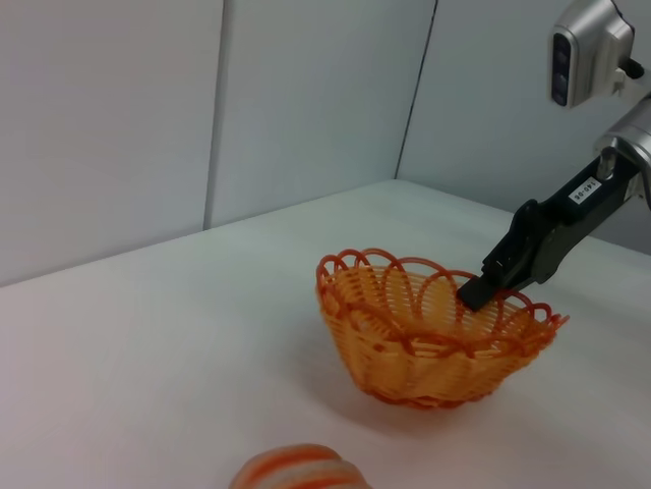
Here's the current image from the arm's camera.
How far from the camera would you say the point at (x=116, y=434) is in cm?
30.4cm
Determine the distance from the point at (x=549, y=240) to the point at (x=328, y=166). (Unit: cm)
37.2cm
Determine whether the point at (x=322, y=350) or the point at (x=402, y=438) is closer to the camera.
the point at (x=402, y=438)
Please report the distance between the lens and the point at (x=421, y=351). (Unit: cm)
31.4cm
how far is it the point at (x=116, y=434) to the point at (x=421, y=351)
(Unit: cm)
15.5cm
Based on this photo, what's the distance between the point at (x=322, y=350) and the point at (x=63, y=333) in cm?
16.1cm
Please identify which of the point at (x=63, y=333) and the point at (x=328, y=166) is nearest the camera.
the point at (x=63, y=333)
